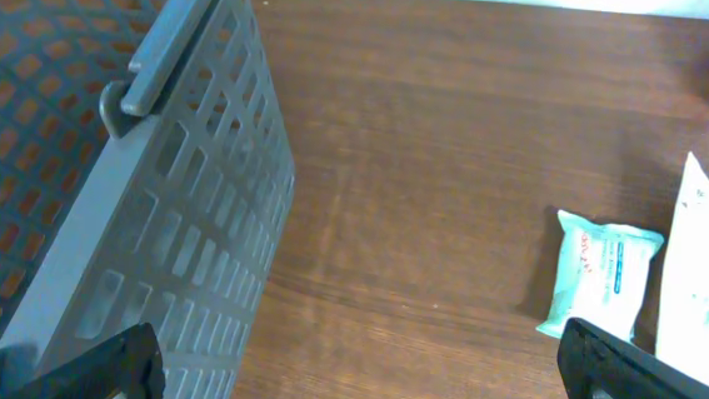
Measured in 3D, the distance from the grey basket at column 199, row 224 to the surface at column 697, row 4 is 584 mm.
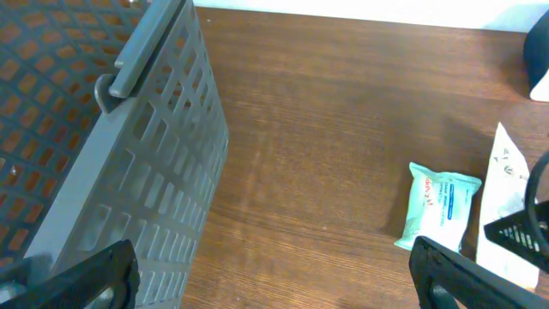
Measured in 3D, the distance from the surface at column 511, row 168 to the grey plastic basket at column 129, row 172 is 407 mm.
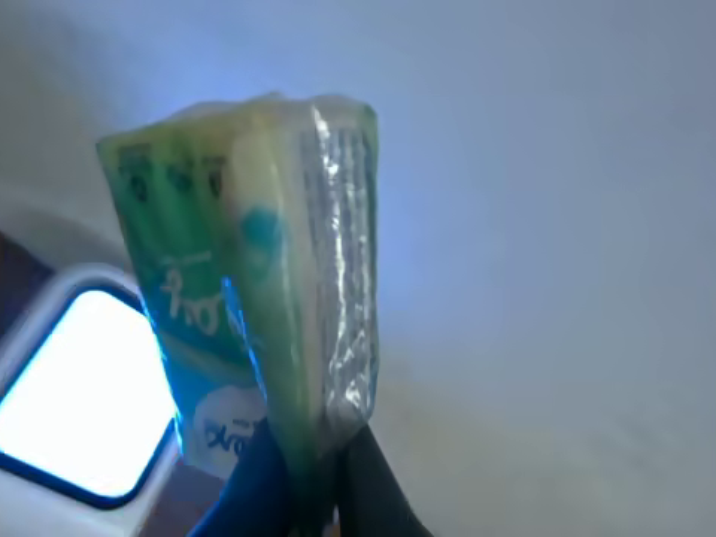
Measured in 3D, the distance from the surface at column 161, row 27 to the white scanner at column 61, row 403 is 160 mm.
